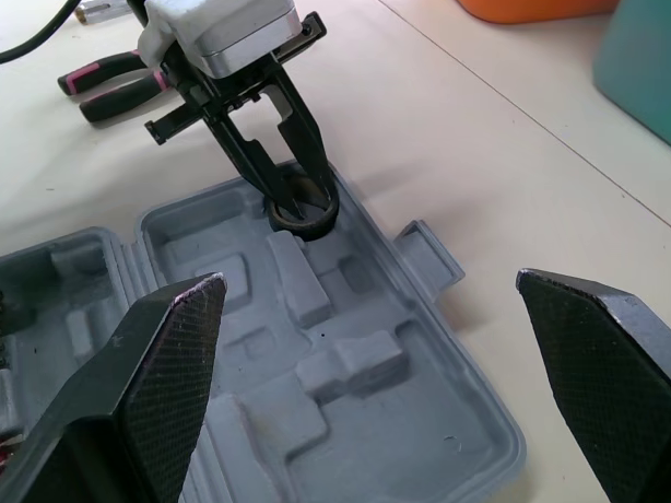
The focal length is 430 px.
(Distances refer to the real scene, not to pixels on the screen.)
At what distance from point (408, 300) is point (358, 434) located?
67 millimetres

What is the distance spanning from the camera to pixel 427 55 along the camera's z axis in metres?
0.359

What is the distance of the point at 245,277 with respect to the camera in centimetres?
23.1

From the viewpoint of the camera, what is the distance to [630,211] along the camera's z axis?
265mm

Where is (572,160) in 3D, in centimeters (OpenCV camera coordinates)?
(16.0, -6.2, 29.1)

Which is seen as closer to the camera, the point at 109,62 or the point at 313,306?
the point at 313,306

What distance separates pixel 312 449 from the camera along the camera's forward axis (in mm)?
183

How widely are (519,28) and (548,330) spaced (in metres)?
0.383

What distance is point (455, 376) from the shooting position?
0.195 metres

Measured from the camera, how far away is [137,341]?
0.065 meters

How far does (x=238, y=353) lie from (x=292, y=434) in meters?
0.046

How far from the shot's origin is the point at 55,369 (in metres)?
0.204

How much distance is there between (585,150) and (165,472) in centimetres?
32.1

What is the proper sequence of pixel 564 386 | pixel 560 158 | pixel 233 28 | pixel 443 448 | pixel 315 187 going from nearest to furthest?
pixel 564 386, pixel 233 28, pixel 443 448, pixel 315 187, pixel 560 158

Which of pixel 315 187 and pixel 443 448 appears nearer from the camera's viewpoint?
pixel 443 448

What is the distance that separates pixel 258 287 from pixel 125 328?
160 mm

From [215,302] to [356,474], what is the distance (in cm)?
12.1

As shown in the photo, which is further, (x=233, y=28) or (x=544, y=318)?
(x=233, y=28)

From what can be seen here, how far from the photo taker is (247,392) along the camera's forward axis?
0.196m

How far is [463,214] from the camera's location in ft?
0.853

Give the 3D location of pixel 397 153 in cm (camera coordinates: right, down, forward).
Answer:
(4.1, -6.5, 28.9)

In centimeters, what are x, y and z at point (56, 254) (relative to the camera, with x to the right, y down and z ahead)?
(-14.6, 0.1, 22.4)

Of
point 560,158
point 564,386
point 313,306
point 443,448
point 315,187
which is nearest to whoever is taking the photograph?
point 564,386
